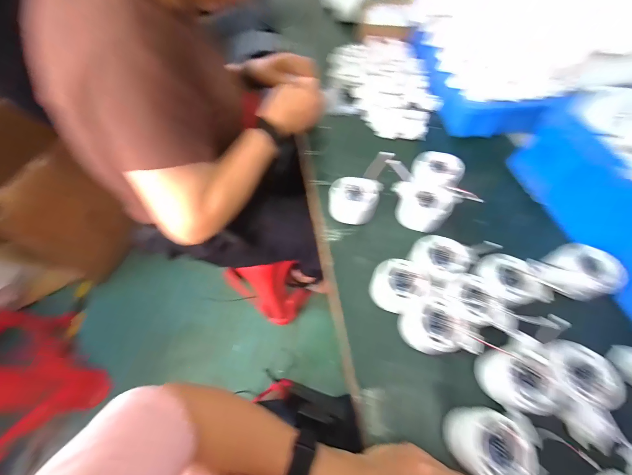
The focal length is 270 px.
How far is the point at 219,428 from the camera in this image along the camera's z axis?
10.37 inches

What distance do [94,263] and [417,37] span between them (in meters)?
1.420

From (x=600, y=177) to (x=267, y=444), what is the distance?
0.529 metres

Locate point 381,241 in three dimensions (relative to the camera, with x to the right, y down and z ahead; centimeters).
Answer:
(10.7, 0.6, 43.2)

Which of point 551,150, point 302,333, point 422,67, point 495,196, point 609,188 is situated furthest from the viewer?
point 302,333

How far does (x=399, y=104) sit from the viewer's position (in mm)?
564

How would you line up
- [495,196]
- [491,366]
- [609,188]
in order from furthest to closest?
[495,196] → [609,188] → [491,366]

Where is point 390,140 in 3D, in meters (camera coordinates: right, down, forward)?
(0.146, -0.192, 0.529)

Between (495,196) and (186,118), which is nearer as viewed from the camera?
(186,118)

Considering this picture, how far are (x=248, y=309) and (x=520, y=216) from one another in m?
0.892

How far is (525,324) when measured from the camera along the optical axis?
0.326m

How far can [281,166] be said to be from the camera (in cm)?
54.5

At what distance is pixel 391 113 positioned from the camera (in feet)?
1.792

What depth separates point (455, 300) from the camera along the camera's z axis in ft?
1.052

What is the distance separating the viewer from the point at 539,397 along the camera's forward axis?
27.4 centimetres

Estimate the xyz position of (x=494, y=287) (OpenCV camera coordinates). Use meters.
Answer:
(0.220, 0.062, 0.329)

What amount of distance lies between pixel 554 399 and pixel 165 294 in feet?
3.471

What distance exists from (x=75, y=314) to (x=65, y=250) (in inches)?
10.12

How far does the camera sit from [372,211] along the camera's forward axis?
412 mm

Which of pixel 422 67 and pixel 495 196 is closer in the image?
pixel 495 196

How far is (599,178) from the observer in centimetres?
36.2

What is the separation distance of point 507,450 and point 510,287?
16.9 cm

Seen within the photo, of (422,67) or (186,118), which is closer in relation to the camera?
(186,118)
